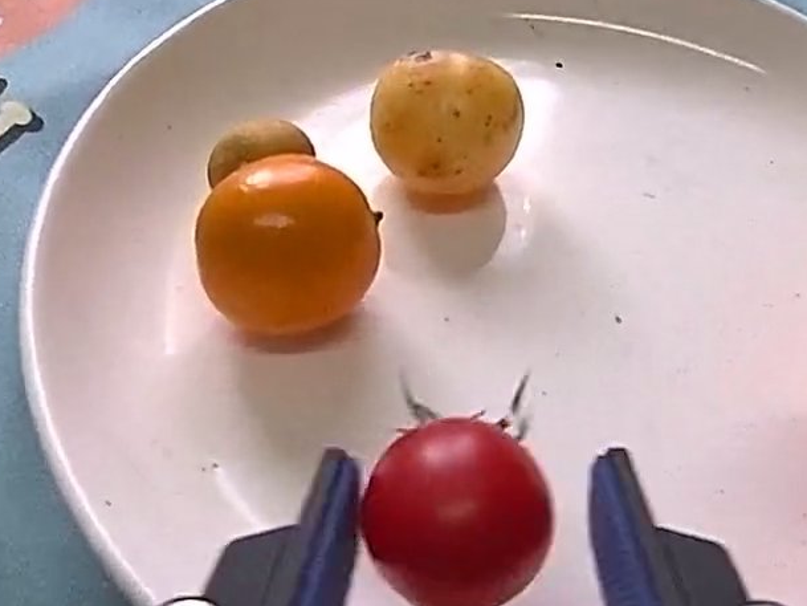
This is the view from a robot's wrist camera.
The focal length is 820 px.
> What would you say the width of the red tomato at (459, 516) is? Tell me briefly.
Around 0.028 meters, I'd say.
> Using depth, how far is the white plate at (737, 165) from the red tomato at (459, 516)? Tell me briefly.
My estimate is 0.162 meters.
> For the white plate at (737, 165) and the red tomato at (459, 516), whose distance to the camera is larger? Tell me briefly.
The white plate is farther.
